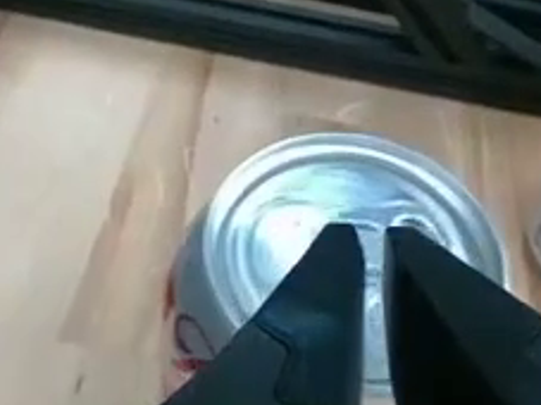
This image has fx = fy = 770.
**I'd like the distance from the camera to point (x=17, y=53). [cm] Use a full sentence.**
Point (x=17, y=53) sits 33.3 centimetres from the camera.

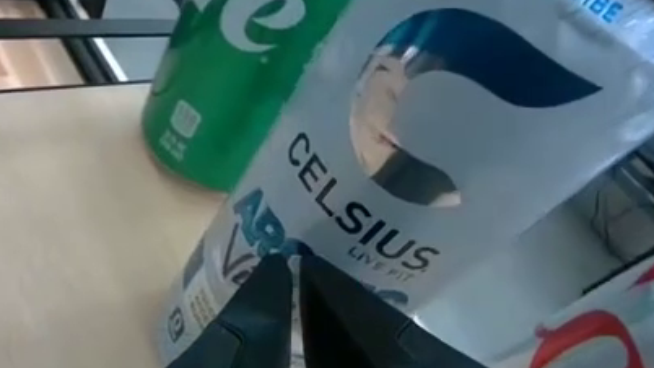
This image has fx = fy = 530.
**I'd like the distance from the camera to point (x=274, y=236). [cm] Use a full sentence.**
Point (x=274, y=236) sits 11.4 centimetres from the camera.

